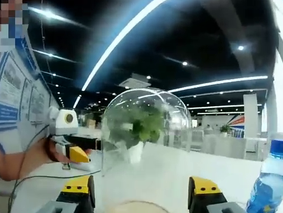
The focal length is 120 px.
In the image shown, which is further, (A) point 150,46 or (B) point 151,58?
(B) point 151,58

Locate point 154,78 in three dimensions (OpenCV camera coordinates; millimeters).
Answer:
(450, -973, 4087)

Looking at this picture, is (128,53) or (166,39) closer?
(166,39)

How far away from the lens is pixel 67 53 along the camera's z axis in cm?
267.6

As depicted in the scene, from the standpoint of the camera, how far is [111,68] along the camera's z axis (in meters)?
3.68

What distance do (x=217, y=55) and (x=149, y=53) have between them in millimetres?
1796

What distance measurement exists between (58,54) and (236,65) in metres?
5.11

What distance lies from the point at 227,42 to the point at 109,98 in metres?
4.82

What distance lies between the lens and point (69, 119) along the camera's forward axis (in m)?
0.27

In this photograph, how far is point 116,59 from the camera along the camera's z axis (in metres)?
3.24

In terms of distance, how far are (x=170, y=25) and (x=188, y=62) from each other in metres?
1.32

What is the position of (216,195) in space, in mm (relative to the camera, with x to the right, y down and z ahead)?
(56, 62, 55)

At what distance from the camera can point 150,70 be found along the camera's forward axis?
364.7 centimetres

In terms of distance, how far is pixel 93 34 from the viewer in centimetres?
215.9

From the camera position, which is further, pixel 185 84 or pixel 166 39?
pixel 185 84

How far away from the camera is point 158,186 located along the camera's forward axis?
0.35 metres

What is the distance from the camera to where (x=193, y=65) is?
10.014 ft
